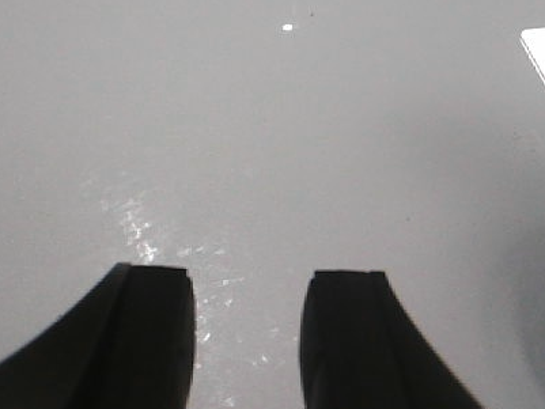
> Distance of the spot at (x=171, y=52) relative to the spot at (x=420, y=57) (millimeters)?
Around 216 mm.
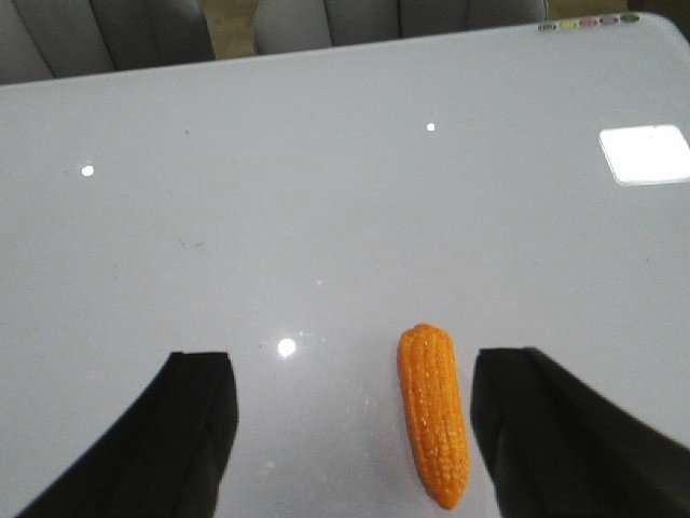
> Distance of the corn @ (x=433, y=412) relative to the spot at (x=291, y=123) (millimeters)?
Around 451 mm.
